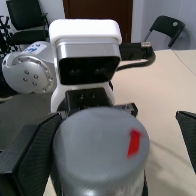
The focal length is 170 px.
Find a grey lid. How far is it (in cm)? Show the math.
Position in the image: (100, 148)
Opposite edges: (53, 145), (149, 145)
Size in the image = 149 - 53 = 96 px
Physical size ≈ 4.5 cm
Depth = focal length · physical size / size in the image = 170 · 4.5 / 96 = 8.0 cm
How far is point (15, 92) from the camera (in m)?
0.25
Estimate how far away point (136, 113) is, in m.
0.15
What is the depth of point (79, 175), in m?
0.07
